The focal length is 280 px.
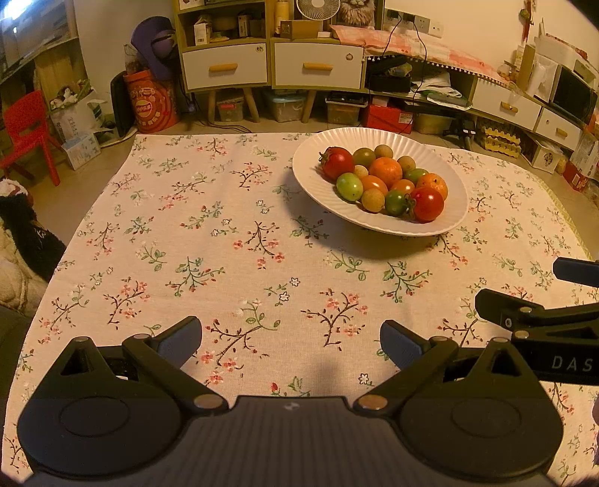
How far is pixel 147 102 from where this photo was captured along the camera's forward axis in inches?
41.30

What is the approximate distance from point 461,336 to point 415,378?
18.1cm

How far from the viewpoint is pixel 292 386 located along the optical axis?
0.191 metres

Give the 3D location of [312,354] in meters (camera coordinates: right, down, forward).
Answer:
(0.016, 0.076, 0.207)

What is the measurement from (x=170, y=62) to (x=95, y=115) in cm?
54.0

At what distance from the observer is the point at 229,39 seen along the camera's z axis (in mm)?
899

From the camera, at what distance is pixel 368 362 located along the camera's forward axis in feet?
0.661

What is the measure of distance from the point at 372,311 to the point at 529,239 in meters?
0.265

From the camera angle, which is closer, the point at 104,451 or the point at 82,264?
the point at 104,451

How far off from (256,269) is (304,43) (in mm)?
1035

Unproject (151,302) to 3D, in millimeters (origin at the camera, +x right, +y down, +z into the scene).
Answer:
(-130, 42, 233)

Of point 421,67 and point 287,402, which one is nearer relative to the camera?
point 287,402

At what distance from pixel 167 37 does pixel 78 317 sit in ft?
4.048

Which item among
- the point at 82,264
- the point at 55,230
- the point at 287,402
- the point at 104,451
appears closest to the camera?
the point at 104,451

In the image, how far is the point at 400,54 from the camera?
2.757ft

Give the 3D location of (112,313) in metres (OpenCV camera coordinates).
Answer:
(-0.171, 0.054, 0.224)

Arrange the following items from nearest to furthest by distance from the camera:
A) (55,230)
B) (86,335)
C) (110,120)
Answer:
(86,335), (55,230), (110,120)

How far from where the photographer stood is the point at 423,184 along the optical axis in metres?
0.269

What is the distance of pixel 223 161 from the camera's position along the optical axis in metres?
0.372

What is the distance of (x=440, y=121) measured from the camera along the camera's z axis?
108.2 centimetres

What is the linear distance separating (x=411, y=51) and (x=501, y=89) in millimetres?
488

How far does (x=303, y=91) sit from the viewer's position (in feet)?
3.492

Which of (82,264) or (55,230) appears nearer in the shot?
(82,264)
